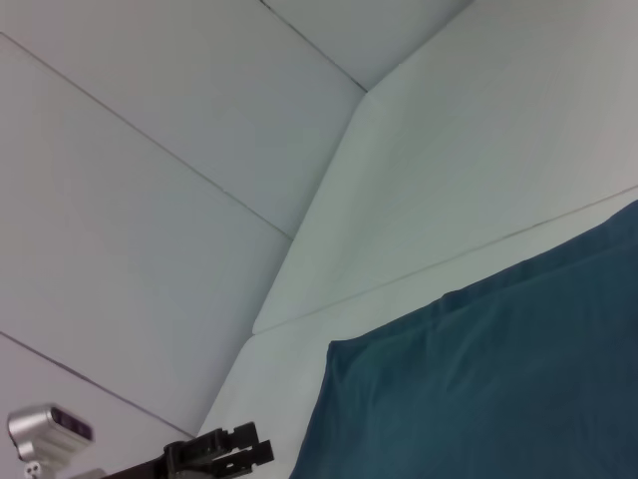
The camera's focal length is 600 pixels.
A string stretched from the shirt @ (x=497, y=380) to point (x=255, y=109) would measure eighty centimetres.
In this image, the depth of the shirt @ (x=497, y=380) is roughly forty-four centimetres.
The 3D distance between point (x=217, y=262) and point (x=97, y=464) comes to thirty-five centimetres.
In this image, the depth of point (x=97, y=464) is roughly eighty-five centimetres.
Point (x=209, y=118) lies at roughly one hundred six centimetres from the camera.
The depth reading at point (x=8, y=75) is ninety centimetres.
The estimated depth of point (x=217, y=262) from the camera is one hundred one centimetres.
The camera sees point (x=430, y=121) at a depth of eighty-seven centimetres.
